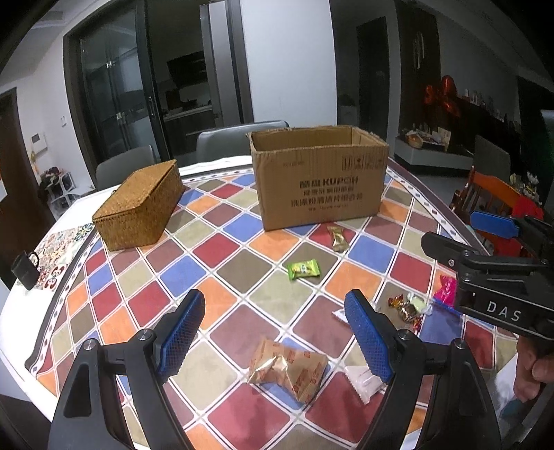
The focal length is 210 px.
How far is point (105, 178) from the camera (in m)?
0.766
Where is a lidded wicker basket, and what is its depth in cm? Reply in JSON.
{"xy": [140, 204], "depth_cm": 34.2}
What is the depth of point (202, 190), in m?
0.550
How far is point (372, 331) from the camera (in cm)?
7.8
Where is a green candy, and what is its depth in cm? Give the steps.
Position in the image: (303, 268)
Endpoints: (287, 273), (319, 267)
Span in the image = √((319 - 287)² + (273 - 267)²) = 33 px
Physical span ≈ 4.8 cm
Distance from the camera = focal length × physical span / span in the image = 210 × 4.8 / 33 = 30.5 cm
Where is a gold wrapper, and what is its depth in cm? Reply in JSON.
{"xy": [338, 237], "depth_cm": 34.6}
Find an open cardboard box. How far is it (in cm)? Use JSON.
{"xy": [320, 180], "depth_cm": 33.0}
